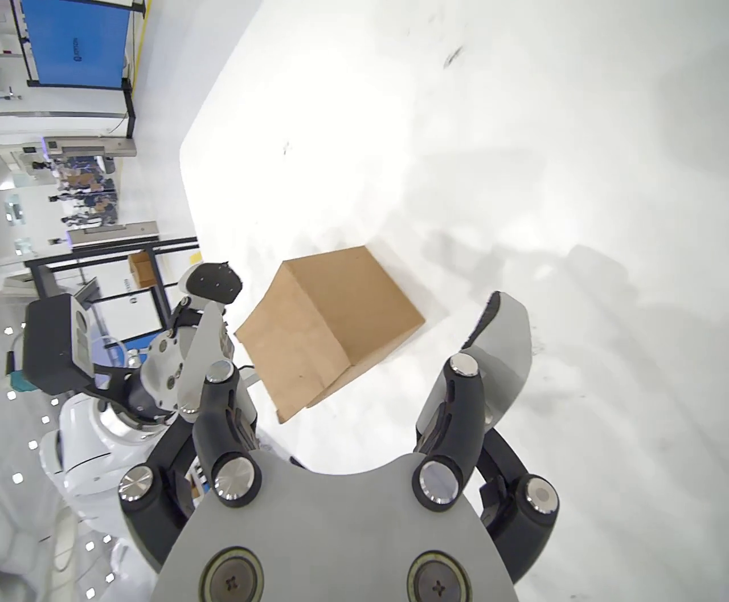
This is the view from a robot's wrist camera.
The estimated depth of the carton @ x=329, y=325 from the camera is 6.3 inches.
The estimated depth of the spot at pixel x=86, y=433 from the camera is 10.0 inches.
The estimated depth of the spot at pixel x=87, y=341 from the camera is 7.9 inches.
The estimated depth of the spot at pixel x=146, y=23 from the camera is 96.2 inches.
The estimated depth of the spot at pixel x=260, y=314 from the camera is 7.9 inches.
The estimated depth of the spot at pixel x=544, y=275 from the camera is 5.5 inches.
